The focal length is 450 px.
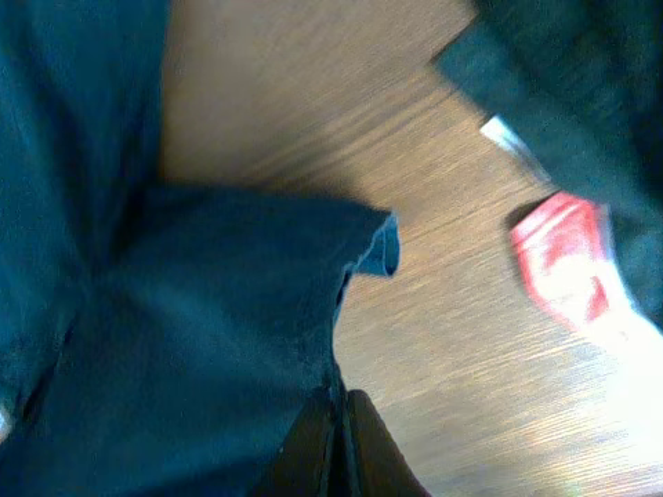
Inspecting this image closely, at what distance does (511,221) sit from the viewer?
292mm

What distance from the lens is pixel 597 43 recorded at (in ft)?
0.80

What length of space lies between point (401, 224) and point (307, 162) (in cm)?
8.3

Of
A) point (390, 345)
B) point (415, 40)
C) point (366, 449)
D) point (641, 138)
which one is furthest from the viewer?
point (390, 345)

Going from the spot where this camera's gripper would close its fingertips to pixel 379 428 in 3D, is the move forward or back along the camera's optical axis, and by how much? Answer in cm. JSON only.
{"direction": "back", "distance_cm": 2.2}

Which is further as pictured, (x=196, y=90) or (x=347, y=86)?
(x=196, y=90)

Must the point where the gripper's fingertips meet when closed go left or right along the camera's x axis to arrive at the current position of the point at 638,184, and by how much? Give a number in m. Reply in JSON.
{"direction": "right", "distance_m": 0.167}

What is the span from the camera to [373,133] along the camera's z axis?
0.31m

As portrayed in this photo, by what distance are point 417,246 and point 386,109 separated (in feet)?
0.32

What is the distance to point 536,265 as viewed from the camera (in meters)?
0.28

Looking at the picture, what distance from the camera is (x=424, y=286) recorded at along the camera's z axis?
0.32 metres

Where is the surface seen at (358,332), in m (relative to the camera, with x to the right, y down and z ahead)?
(0.021, 0.064, 0.342)

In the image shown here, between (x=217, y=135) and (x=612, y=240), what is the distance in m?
0.28

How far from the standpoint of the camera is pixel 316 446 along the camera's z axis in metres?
0.07

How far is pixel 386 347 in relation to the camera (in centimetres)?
33.7

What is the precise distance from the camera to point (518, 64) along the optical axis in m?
0.27

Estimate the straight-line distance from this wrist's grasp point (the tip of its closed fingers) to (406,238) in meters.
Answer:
0.23

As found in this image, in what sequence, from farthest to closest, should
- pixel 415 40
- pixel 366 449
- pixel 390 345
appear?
pixel 390 345, pixel 415 40, pixel 366 449

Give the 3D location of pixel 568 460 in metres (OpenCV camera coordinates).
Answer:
(0.165, 0.148, 0.308)

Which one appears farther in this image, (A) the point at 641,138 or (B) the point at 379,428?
(A) the point at 641,138

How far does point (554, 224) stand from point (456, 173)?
0.07 meters

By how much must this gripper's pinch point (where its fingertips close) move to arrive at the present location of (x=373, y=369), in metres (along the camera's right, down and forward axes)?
(0.031, 0.058, 0.249)

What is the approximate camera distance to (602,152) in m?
0.24

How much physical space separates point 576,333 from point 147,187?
347 mm

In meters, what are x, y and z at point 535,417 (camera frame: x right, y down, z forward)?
(0.143, 0.118, 0.310)

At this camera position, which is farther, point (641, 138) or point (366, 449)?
point (641, 138)

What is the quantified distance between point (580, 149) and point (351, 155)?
0.475ft
